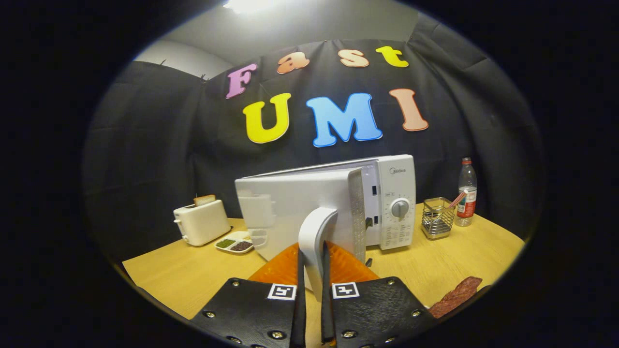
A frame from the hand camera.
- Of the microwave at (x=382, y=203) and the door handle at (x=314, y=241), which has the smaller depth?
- the door handle
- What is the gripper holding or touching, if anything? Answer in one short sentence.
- The gripper is at the white handle of the microwave door.
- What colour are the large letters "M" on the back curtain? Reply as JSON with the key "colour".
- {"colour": "blue"}
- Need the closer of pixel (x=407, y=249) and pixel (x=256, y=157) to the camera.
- pixel (x=407, y=249)
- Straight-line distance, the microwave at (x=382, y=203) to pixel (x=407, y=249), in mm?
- 159 mm
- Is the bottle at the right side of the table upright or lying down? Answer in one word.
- Upright
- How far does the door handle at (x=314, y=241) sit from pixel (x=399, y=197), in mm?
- 227 mm
